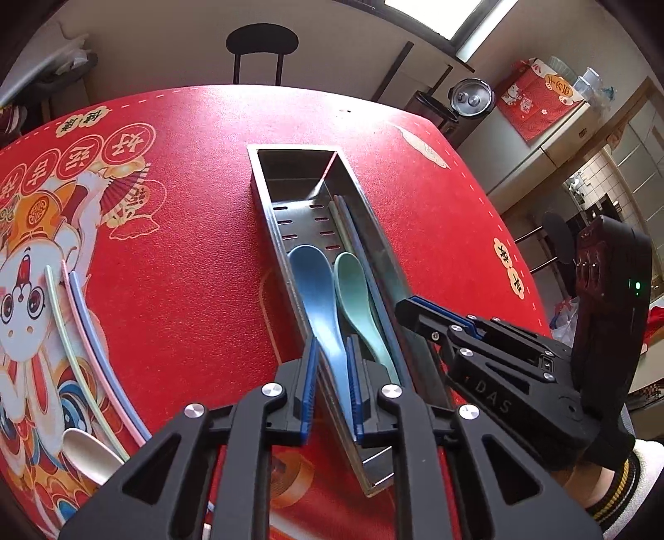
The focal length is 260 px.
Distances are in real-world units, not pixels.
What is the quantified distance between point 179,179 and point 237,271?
11.7cm

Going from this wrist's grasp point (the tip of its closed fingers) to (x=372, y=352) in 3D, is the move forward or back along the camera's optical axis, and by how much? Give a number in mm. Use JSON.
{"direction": "forward", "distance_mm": 54}

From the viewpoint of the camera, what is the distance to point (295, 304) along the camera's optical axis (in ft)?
0.508

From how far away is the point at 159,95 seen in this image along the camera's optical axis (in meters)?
0.242

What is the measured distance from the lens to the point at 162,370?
140 millimetres

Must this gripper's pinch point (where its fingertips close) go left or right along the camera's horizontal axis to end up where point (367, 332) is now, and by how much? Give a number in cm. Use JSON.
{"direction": "right", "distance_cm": 2.9}

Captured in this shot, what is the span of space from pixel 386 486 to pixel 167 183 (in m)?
0.306

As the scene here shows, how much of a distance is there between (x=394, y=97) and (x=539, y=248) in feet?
8.893

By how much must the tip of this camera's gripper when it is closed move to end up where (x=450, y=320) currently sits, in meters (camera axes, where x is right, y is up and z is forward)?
(0.073, 0.008, 0.012)

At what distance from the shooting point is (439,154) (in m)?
0.430

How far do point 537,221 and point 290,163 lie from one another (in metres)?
2.807

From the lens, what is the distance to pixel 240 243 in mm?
202

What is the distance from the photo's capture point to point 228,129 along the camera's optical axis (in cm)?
25.5

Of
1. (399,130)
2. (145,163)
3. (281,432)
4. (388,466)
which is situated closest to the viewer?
(281,432)

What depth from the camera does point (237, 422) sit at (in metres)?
0.061

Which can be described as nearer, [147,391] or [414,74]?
[147,391]

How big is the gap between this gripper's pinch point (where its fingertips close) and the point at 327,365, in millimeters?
27

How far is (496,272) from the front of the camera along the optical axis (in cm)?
33.5

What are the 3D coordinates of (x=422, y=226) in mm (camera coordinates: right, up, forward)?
(116, 63, 302)

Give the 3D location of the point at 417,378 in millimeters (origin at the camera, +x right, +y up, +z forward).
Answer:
(72, -84, 190)

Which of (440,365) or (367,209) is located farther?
(367,209)

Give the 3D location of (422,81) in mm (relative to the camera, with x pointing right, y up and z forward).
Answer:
(532, 1116, 1080)

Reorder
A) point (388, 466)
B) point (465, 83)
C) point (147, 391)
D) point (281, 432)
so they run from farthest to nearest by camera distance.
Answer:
point (465, 83) → point (388, 466) → point (147, 391) → point (281, 432)

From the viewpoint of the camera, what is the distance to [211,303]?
0.569ft

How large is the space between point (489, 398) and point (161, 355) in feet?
0.639

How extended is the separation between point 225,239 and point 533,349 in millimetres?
242

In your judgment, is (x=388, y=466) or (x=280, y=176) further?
(x=280, y=176)
